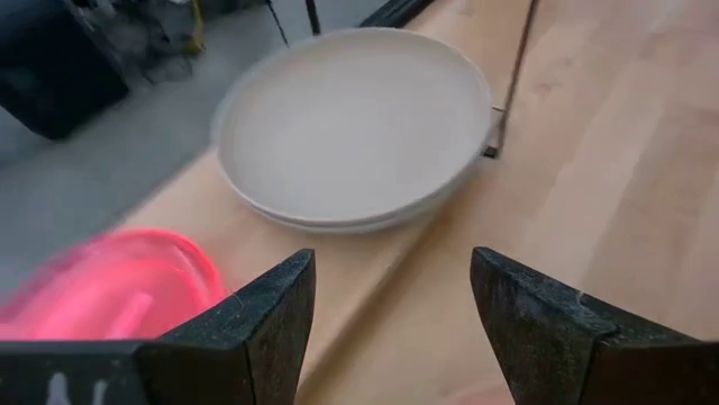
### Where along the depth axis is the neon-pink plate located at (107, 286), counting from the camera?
234 millimeters

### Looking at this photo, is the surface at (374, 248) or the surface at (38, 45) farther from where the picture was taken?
The surface at (38, 45)

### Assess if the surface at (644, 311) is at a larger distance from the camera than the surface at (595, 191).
No

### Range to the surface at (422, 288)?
254 millimeters

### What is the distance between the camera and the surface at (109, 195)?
1609 millimeters

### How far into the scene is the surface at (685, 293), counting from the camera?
227 millimeters

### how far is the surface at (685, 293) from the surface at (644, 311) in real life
30 millimeters

